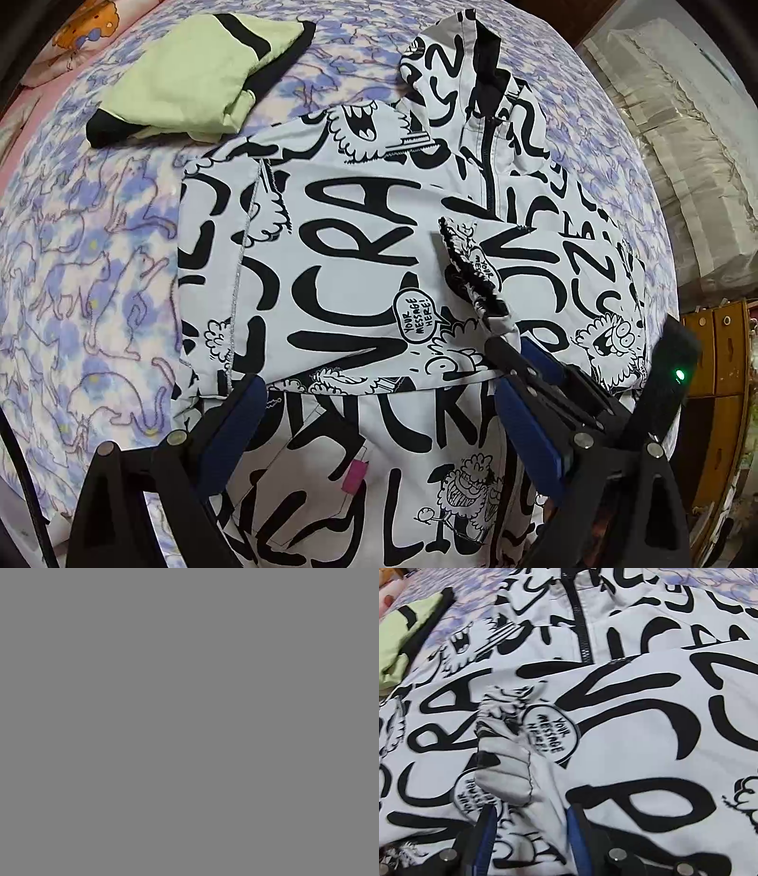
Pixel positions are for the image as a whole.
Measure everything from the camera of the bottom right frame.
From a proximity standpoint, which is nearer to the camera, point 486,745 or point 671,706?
point 486,745

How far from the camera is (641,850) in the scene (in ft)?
0.382

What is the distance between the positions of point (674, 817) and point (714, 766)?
0.139 feet

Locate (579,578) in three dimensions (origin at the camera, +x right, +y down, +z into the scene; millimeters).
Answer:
(21, -183, 258)

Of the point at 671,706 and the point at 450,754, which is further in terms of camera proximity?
the point at 450,754

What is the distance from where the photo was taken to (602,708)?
0.184 meters

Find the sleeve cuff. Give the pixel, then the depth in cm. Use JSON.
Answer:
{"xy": [508, 776], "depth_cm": 12.2}

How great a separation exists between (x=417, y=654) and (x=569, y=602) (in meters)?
0.289

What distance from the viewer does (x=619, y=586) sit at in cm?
25.5

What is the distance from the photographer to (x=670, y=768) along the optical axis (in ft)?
0.448

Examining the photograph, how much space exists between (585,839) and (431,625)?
473 millimetres

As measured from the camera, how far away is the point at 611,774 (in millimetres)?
150

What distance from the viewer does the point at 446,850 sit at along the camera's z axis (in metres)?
0.068

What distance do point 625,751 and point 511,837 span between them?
4.12 inches

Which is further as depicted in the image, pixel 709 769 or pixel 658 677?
pixel 658 677

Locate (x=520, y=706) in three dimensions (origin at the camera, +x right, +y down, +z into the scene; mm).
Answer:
(-40, -13, 192)

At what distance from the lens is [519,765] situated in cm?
13.0

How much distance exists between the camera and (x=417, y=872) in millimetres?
58
